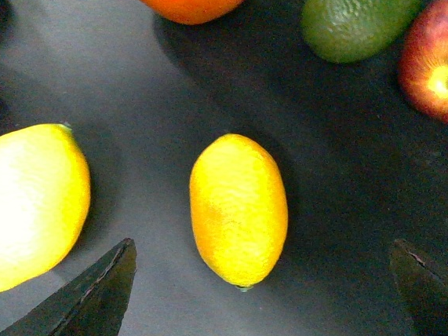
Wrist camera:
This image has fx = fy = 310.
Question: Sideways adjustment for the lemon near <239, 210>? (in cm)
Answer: 0.6 centimeters to the left.

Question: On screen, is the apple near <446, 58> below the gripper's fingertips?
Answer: No.

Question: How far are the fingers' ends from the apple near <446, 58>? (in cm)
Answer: I'd put it at 14.5 centimeters.

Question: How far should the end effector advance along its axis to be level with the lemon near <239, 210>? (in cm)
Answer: Roughly 4.8 centimeters.

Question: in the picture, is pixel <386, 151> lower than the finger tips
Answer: No.

